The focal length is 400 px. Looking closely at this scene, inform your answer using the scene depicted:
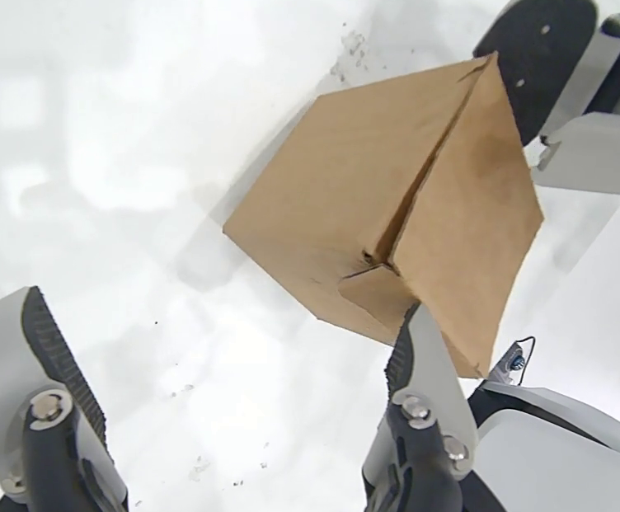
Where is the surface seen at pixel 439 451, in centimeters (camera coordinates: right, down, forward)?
(2.7, 4.0, 8.1)

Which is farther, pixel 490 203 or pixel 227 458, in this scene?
pixel 227 458

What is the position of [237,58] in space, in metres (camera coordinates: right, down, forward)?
(-0.031, -0.083, 0.174)

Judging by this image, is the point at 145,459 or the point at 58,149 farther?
the point at 145,459

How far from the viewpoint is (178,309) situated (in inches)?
7.48

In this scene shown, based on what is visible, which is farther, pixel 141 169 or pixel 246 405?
pixel 246 405

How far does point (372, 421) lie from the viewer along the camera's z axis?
29.6cm

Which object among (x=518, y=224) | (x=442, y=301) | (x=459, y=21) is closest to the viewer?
(x=442, y=301)

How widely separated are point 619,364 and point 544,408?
106.88 inches

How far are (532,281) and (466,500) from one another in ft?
0.98

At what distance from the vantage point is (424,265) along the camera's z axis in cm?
12.6

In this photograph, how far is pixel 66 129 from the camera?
146 mm

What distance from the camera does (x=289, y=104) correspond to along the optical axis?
7.56 inches

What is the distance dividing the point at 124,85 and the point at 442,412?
159 millimetres

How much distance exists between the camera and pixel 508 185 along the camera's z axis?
150 mm

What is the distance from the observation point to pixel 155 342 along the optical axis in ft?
0.62

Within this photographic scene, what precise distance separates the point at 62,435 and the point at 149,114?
0.13 metres

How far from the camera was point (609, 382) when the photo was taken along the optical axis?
258.4 cm

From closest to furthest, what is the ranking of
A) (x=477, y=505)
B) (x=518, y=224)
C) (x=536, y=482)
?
(x=477, y=505)
(x=518, y=224)
(x=536, y=482)

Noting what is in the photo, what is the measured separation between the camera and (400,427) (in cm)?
8.8

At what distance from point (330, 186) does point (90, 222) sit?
0.330 feet

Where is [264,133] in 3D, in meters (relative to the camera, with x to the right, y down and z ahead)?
(-0.021, -0.057, 0.189)

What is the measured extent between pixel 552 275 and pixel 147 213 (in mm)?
335
